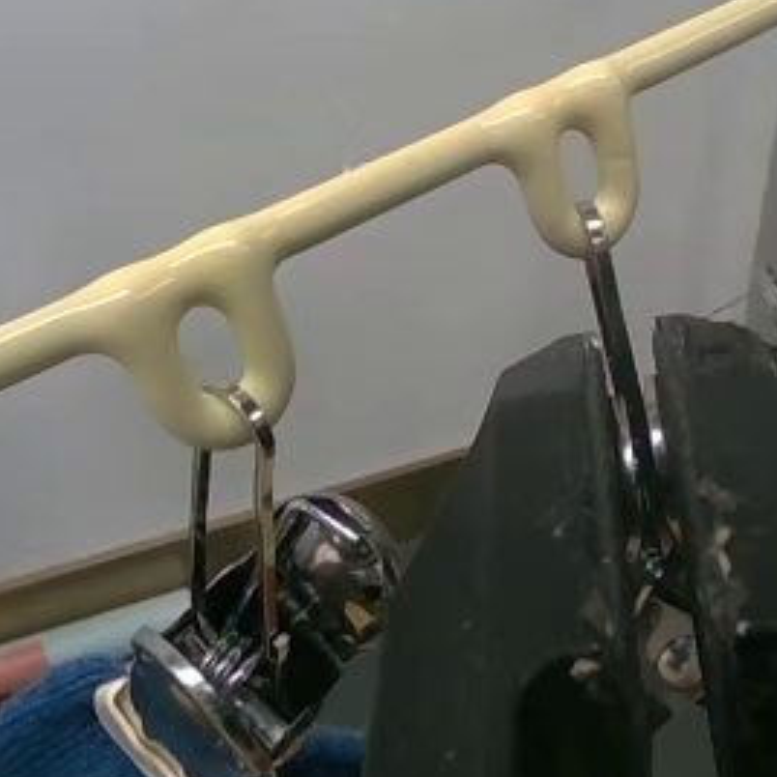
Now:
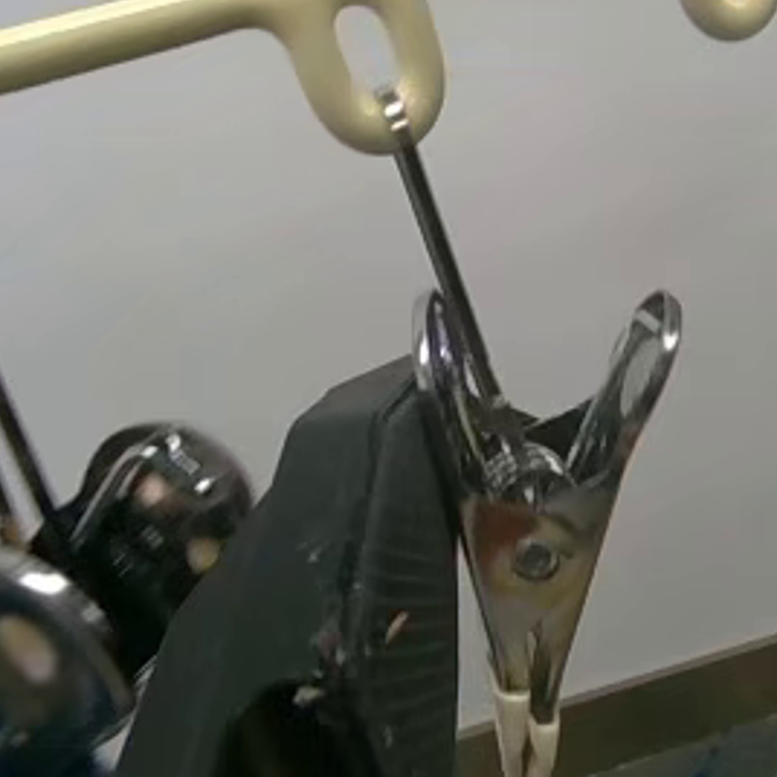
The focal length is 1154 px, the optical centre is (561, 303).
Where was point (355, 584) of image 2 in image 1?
on the gripper
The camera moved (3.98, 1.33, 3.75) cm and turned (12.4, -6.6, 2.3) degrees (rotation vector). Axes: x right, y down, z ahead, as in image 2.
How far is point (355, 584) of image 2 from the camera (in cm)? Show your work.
In image 1: it moves with the camera, so can't triangulate
Estimated depth ≈ 7.1 cm
